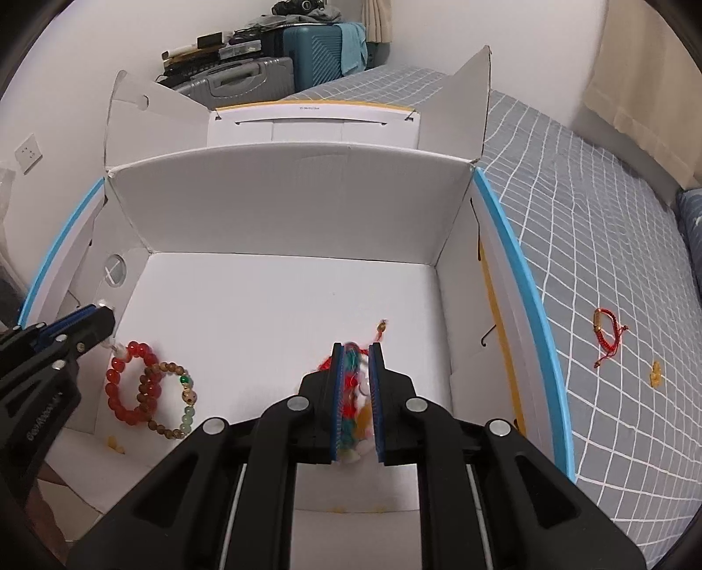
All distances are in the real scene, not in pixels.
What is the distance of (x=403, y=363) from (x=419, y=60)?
1.236m

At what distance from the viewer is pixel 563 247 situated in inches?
12.84

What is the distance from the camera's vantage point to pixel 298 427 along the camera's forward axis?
0.068 meters

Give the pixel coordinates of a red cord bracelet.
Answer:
(608, 333)

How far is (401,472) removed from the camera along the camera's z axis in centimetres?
15.9

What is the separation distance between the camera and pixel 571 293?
269mm

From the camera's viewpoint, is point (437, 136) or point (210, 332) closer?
point (210, 332)

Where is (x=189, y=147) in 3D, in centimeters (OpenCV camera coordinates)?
(-25.1, -20.4, 30.4)

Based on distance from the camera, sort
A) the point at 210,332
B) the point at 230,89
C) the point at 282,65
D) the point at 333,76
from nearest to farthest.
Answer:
the point at 210,332 → the point at 230,89 → the point at 282,65 → the point at 333,76

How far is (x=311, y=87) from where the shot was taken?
2.465ft

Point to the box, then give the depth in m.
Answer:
(285, 210), 0.215 m

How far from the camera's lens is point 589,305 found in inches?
10.23

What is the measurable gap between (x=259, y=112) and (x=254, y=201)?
0.843 ft

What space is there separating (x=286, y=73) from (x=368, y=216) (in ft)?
2.627

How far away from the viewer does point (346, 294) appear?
9.50 inches

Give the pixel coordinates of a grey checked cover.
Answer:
(592, 197)

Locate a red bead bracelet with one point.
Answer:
(127, 381)

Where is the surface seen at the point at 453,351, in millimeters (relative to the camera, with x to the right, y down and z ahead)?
(76, 53, 203)

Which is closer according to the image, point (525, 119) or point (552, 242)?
point (552, 242)

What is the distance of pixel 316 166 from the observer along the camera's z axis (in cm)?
18.2

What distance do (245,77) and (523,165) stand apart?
30.96 inches
